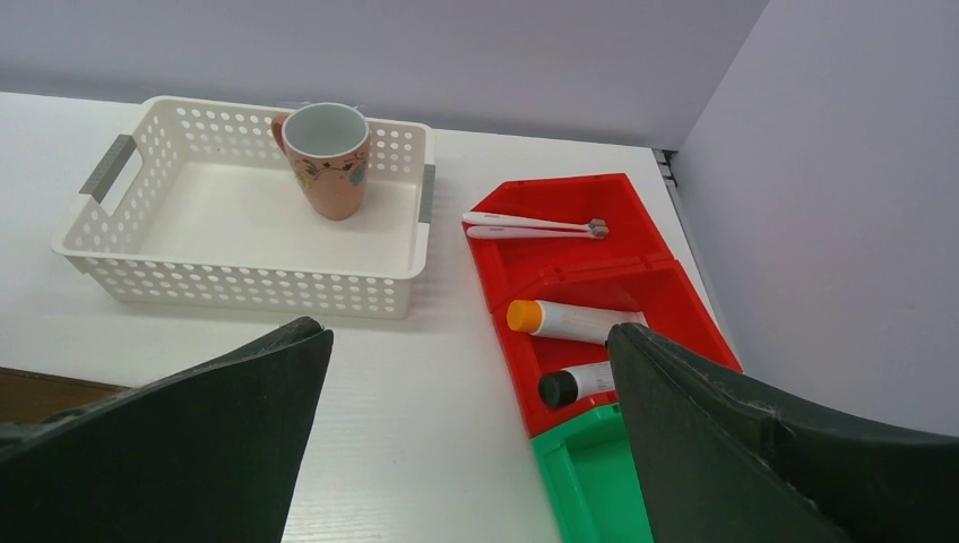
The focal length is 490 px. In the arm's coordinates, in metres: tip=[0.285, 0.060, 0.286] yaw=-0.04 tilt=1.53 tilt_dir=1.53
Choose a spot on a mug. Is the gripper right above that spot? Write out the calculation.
Mug: at (321, 135)
Going straight down, the gripper lands at: (423, 517)
Error right in the image ~ -0.130 m
Error up in the image ~ 0.324 m
Image right, in the arm's axes = (cos(yaw), sin(yaw)) = (cos(-0.04), sin(-0.04)) = (0.999, -0.040)
Image up, in the arm's axes = (-sin(yaw), cos(yaw)) = (0.040, 0.999)
Move = error right * image right + error up * image up = -0.130 * (0.999, -0.040) + 0.324 * (0.040, 0.999) = (-0.117, 0.329) m
New position = tip + move = (0.285, 0.060) + (-0.117, 0.329) = (0.168, 0.389) m
Distance to move = sqrt((-0.117)**2 + 0.329**2) = 0.349 m
Lined up (within 0.02 m)? 0.349 >= 0.02, so no
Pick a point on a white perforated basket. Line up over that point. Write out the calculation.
White perforated basket: at (214, 238)
Going straight down, the gripper lands at: (423, 517)
Error right in the image ~ -0.234 m
Error up in the image ~ 0.251 m
Image right, in the arm's axes = (cos(yaw), sin(yaw)) = (cos(-0.04), sin(-0.04)) = (0.999, -0.040)
Image up, in the arm's axes = (-sin(yaw), cos(yaw)) = (0.040, 0.999)
Move = error right * image right + error up * image up = -0.234 * (0.999, -0.040) + 0.251 * (0.040, 0.999) = (-0.224, 0.260) m
New position = tip + move = (0.285, 0.060) + (-0.224, 0.260) = (0.061, 0.320) m
Distance to move = sqrt((-0.224)**2 + 0.260**2) = 0.343 m
Lined up before the move (within 0.02 m)? 0.343 >= 0.02, so no
